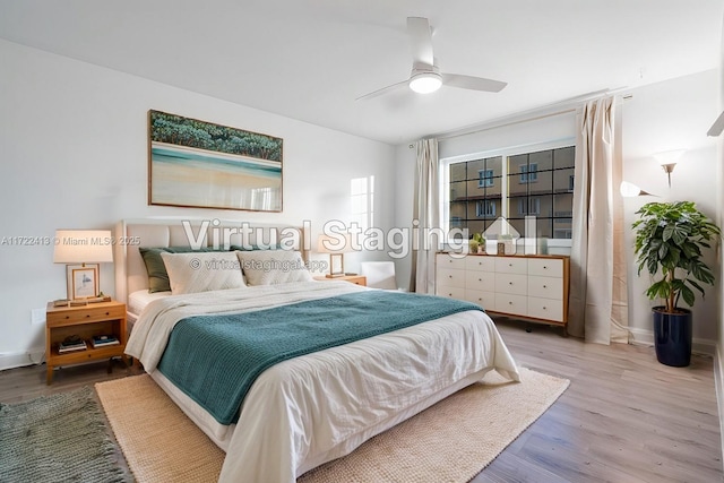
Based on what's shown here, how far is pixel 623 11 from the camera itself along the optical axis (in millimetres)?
2352

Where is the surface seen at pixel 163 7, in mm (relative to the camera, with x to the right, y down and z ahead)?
(-1299, -1532, 2309)

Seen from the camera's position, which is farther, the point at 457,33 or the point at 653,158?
the point at 653,158

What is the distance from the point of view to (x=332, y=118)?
452cm

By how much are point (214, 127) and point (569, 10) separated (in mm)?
3338

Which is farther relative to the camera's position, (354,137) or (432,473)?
(354,137)

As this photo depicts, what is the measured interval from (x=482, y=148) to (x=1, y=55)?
4.93 meters

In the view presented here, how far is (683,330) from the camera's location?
295cm

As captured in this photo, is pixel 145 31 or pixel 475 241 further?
pixel 475 241

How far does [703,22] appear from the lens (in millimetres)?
2453

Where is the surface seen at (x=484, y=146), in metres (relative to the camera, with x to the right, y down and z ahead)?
(1.69, -1.31, 4.85)

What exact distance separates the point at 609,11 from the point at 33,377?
4.86 m

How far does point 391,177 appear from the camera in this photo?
19.4 feet

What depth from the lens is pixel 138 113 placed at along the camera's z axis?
132 inches

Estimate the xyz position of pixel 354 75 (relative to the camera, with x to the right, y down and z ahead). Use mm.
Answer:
(-68, -1537, 3262)

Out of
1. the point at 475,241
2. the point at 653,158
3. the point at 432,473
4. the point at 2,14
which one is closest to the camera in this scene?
the point at 432,473

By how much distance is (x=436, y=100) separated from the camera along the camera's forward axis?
3.90 metres

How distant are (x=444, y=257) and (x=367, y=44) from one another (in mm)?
2910

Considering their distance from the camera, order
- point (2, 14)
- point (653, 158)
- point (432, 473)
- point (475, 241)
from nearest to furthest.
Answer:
1. point (432, 473)
2. point (2, 14)
3. point (653, 158)
4. point (475, 241)

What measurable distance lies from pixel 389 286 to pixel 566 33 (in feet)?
11.9

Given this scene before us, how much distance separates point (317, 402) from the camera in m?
1.54

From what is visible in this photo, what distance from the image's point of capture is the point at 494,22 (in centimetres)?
246

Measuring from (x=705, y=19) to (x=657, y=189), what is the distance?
1.57 metres
